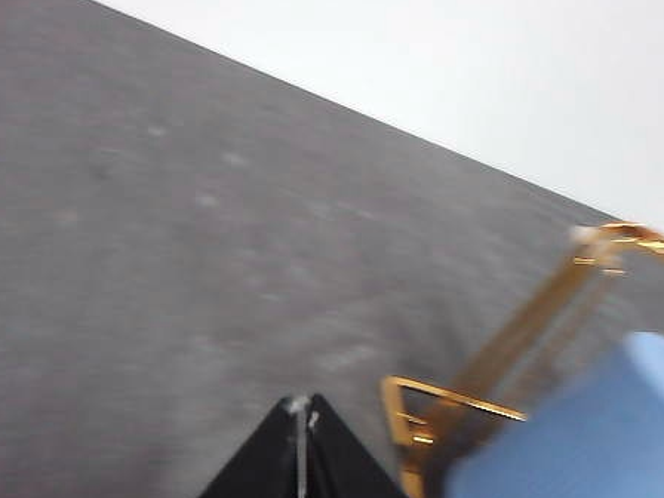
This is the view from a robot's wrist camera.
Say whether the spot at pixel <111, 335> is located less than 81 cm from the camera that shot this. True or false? true
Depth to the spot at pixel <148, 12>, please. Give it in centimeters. 67 cm
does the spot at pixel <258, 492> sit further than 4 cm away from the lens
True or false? true
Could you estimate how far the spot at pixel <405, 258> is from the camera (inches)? 22 in
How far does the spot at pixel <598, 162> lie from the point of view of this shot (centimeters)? 82 cm
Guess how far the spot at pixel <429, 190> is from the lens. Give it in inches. 27 in
